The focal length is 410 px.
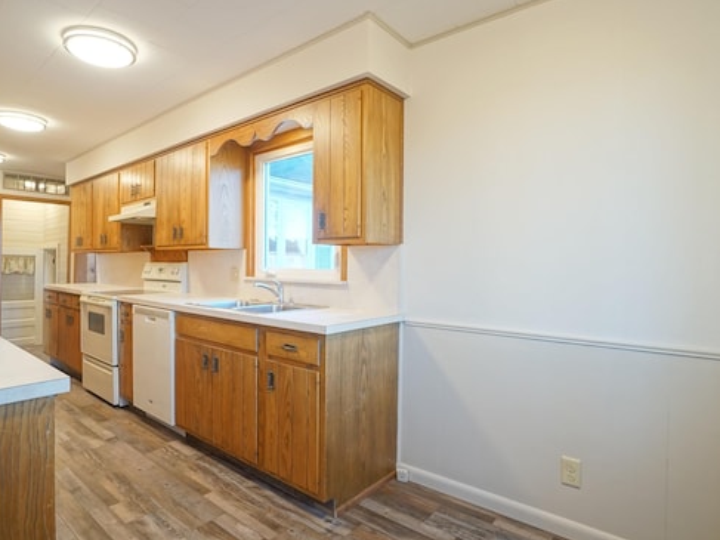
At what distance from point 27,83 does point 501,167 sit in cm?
329

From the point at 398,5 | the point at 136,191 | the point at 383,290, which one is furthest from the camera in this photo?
the point at 136,191

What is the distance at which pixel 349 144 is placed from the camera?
2189 mm

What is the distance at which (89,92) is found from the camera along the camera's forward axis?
3.04m

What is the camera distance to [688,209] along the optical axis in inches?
63.4

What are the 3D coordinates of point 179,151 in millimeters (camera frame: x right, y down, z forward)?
(-1496, -981, 3383)

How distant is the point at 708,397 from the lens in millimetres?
1575

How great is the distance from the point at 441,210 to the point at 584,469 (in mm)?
1372

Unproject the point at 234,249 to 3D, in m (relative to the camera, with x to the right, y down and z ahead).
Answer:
(-1.02, -0.17, 3.33)

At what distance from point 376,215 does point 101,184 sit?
3768mm

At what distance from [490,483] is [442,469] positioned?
26 centimetres

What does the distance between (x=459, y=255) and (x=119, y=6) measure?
2.13 m

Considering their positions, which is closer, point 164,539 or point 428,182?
point 164,539

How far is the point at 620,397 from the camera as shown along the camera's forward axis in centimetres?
175

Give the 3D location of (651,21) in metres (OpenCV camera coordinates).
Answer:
(1.18, -1.01, 1.68)

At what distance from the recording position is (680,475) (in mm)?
1629

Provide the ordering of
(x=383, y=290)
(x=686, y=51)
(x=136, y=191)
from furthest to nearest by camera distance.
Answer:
(x=136, y=191) > (x=383, y=290) > (x=686, y=51)

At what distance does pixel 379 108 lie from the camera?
2.22 m

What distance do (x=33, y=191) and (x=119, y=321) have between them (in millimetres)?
3871

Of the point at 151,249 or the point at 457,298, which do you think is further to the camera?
the point at 151,249

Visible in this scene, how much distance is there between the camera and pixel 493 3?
1973 mm

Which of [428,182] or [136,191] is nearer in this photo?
[428,182]

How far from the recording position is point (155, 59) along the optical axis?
2.57m
